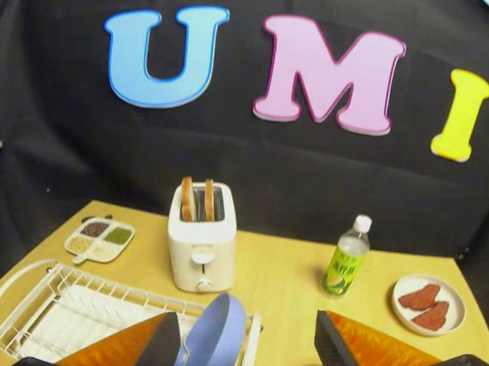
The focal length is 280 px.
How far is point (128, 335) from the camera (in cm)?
11.0
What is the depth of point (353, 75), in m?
0.574
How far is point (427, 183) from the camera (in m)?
0.712
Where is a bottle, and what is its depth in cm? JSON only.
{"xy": [352, 248], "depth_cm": 47.9}
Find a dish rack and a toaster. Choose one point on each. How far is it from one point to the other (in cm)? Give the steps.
Dish rack: at (79, 306), depth ≈ 41.5 cm
Toaster: at (202, 237), depth ≈ 45.3 cm
Difference across the image ≈ 28.2 cm
Depth difference = 45.3 - 41.5 = 3.8 cm
Distance = sqrt(difference across the image^2 + depth difference^2) = sqrt(28.2^2 + 3.8^2) = 28.5 cm
